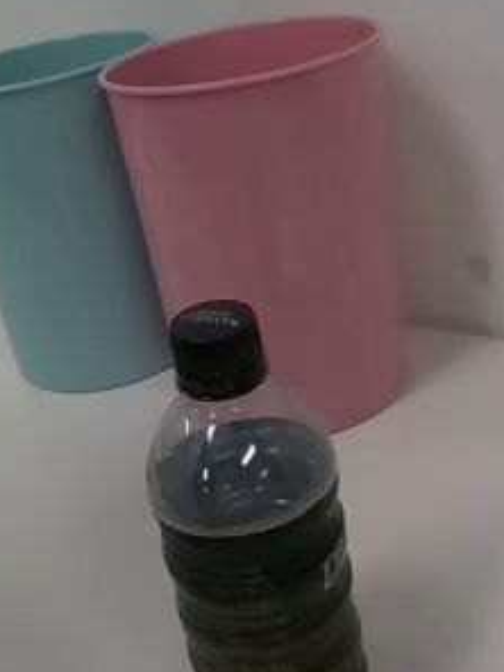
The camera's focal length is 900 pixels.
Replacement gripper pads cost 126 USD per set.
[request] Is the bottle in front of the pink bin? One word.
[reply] Yes
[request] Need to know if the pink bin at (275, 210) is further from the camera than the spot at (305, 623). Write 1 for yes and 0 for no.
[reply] 1
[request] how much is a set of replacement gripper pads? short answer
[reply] 126 USD
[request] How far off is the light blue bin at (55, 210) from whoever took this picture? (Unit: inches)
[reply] 21.8 inches.
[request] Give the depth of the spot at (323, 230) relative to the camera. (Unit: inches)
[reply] 18.8 inches.
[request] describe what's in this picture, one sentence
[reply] A plastic bottle with a black cap stands in front of a pink bin and a light blue bin on a white surface.
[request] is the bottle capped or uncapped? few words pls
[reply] capped
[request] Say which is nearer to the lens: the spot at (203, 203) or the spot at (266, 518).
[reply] The spot at (266, 518).
